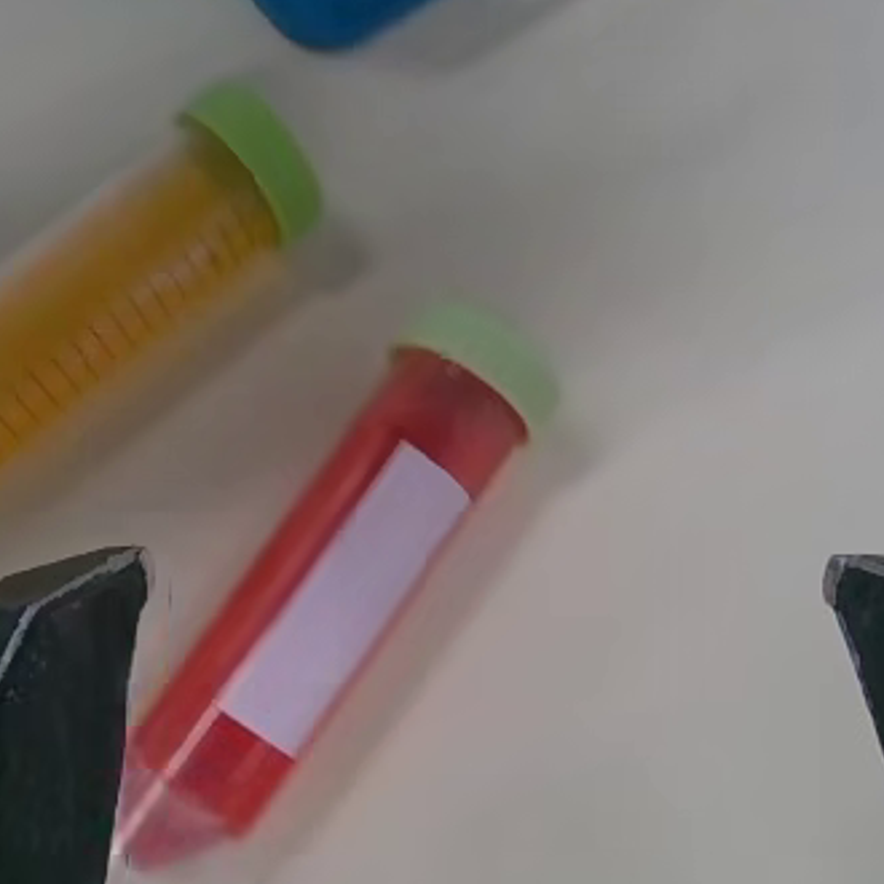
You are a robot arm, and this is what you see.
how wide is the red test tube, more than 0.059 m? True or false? False
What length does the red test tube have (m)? 0.121
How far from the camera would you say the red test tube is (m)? 0.203
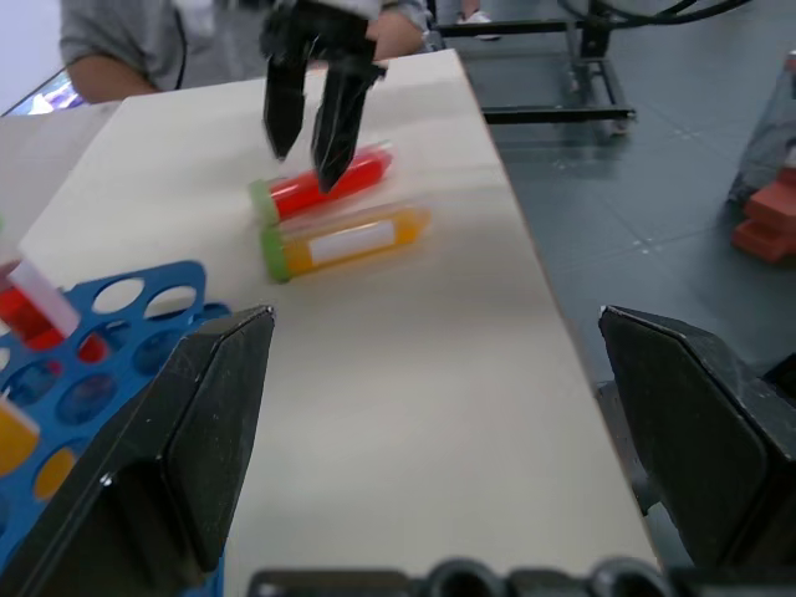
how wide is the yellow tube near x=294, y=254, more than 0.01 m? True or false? True
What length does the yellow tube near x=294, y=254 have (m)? 0.104
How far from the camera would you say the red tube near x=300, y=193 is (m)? 0.362
